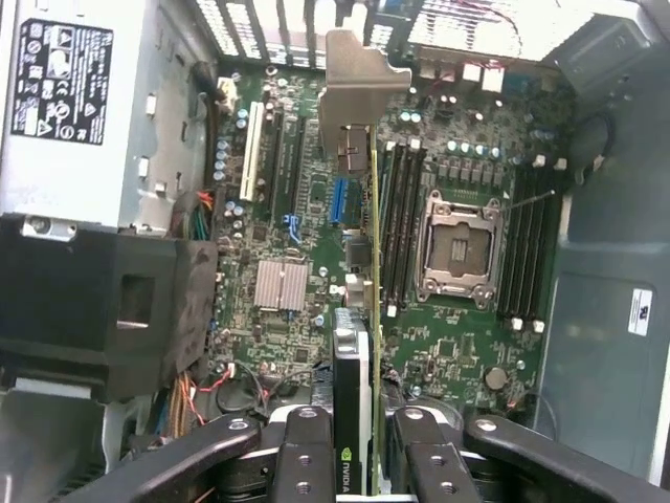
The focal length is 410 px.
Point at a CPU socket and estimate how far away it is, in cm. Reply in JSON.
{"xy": [462, 235], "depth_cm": 37.7}
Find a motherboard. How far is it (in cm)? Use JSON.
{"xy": [471, 165], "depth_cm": 37.8}
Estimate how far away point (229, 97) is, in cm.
35.0
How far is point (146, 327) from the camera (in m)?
0.248
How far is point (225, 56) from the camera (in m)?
0.359
